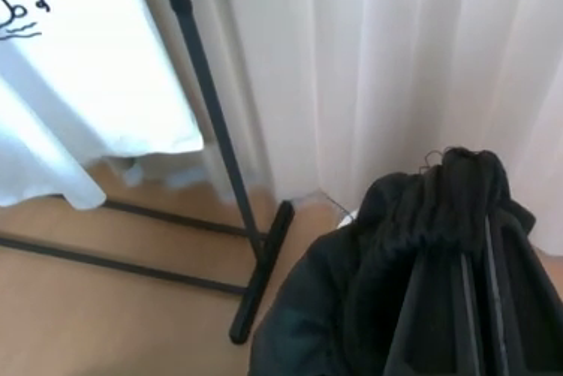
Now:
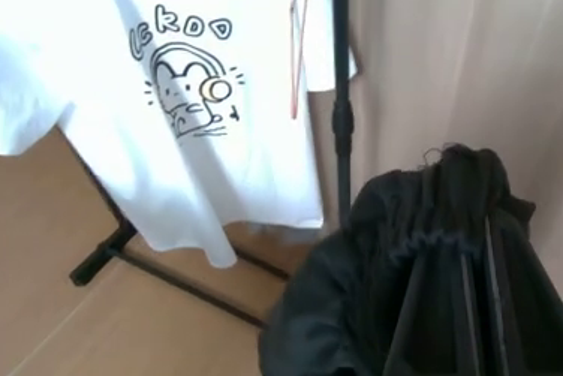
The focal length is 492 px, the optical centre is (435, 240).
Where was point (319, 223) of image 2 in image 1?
[199, 145]
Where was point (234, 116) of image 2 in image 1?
[42, 5]
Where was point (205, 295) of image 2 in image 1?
[89, 258]
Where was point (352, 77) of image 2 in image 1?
out of view
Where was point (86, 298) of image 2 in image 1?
out of view
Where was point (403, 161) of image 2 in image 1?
[272, 44]
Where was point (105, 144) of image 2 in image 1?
out of view
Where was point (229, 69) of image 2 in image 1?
out of view
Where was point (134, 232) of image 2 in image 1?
out of view
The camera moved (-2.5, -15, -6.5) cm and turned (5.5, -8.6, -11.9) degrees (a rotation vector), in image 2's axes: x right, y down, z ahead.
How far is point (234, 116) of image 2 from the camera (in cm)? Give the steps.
Same point in image 1: (42, 5)
Lens distortion: too large to triangulate
Depth ~ 89.1 cm
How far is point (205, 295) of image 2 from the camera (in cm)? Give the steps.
Same point in image 1: (89, 258)
Lens distortion: too large to triangulate
Depth ~ 136.5 cm
